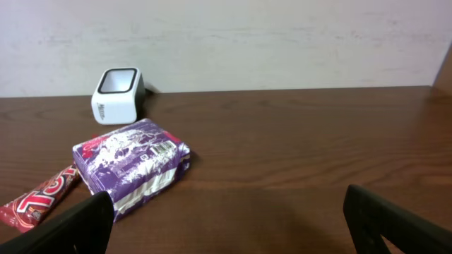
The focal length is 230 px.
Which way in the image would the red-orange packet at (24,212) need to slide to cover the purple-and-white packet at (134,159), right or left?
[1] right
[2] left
1
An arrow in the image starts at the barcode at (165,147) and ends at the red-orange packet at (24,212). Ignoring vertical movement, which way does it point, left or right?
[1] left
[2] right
1
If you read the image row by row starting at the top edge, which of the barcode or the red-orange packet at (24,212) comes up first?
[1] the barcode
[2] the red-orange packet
1
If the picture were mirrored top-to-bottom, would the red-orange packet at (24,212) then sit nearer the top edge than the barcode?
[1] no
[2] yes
2
